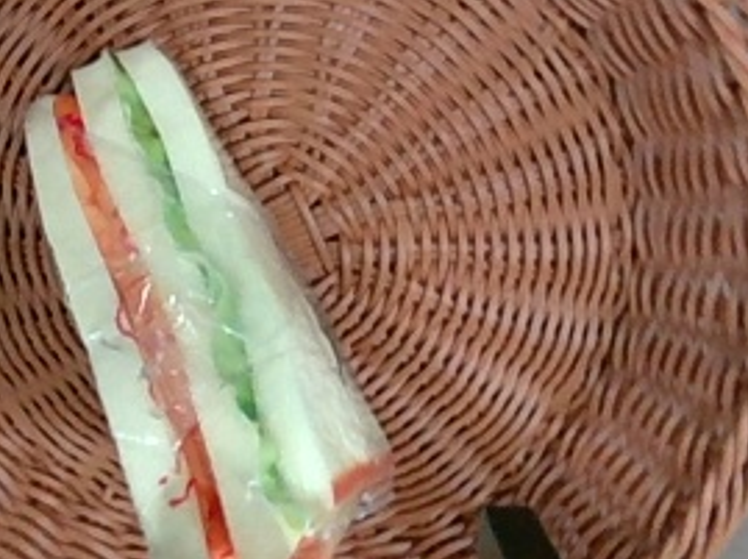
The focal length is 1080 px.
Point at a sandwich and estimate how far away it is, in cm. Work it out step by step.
Position in the image: (196, 329)
Opposite edges: (91, 361), (304, 290)
Size in pixels = √((304 - 91)² + (361 - 290)²) = 225 px
Actual size ≈ 5.5 cm
Depth = focal length × actual size / size in pixels = 1080 × 5.5 / 225 = 26.4 cm
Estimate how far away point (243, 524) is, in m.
0.23
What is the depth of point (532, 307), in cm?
32.4
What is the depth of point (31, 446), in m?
0.36
